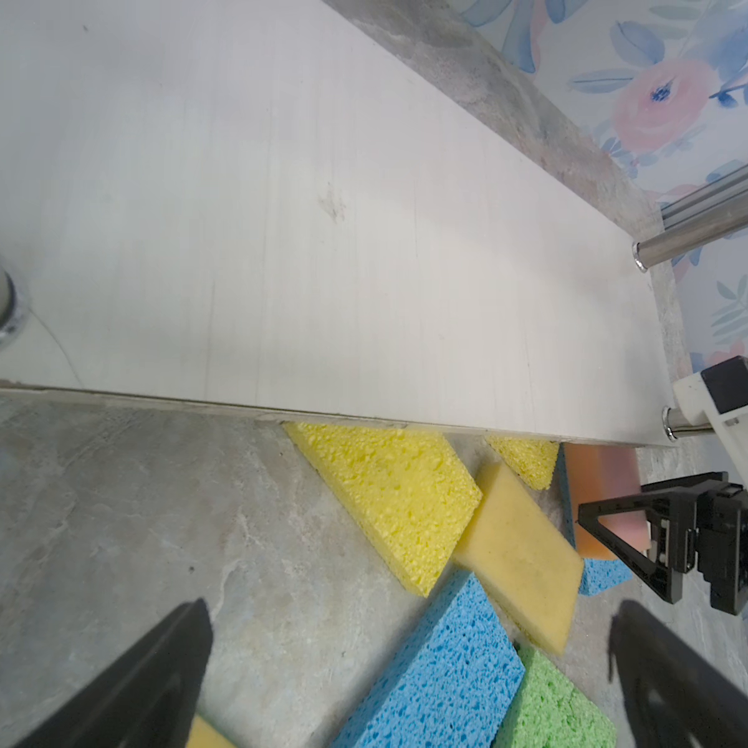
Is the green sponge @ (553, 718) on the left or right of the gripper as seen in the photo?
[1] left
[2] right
2
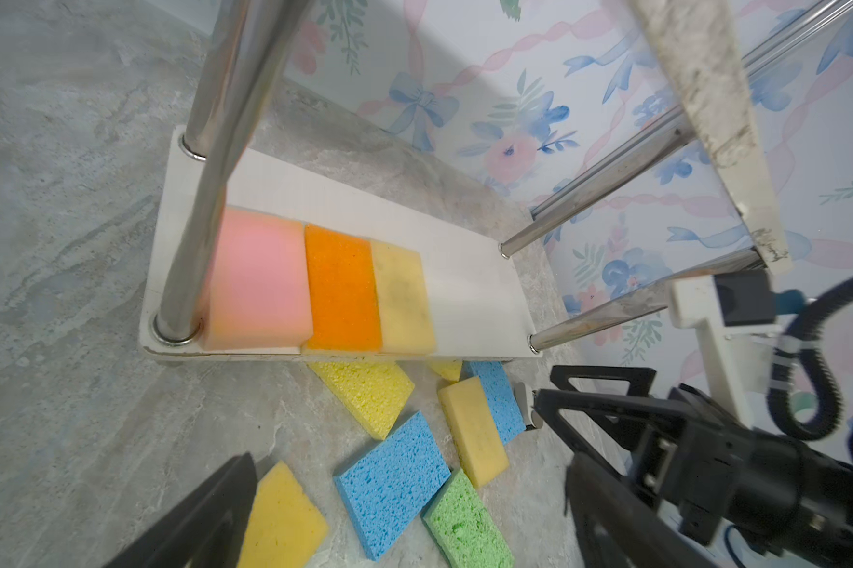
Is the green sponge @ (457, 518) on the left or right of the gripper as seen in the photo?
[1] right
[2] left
1
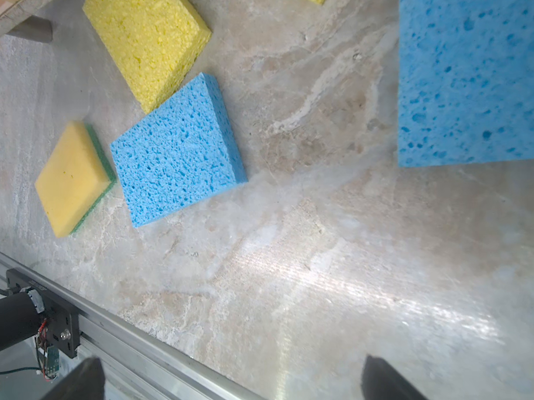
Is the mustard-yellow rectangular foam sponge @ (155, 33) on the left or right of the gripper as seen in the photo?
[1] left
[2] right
1
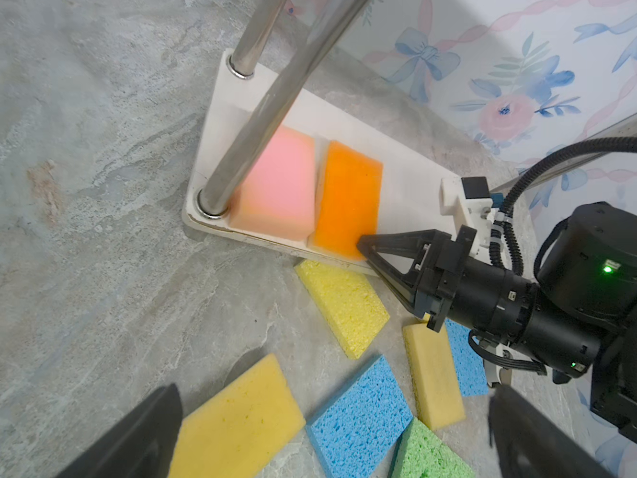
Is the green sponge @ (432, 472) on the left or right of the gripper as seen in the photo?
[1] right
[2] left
1
